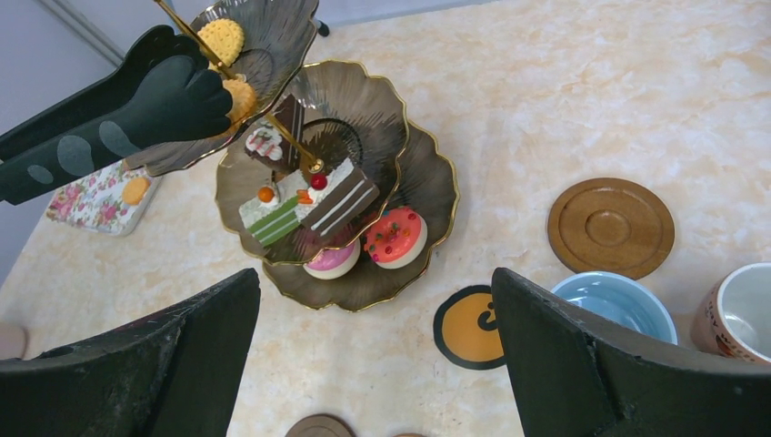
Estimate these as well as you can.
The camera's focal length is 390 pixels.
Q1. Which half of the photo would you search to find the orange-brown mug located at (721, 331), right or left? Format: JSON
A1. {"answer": "right"}

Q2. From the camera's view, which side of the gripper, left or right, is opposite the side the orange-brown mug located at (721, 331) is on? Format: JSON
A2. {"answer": "left"}

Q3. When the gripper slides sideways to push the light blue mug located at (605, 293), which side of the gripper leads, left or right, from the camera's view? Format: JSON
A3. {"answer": "right"}

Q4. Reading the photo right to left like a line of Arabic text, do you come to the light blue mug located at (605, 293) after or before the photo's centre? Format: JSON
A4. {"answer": "before"}

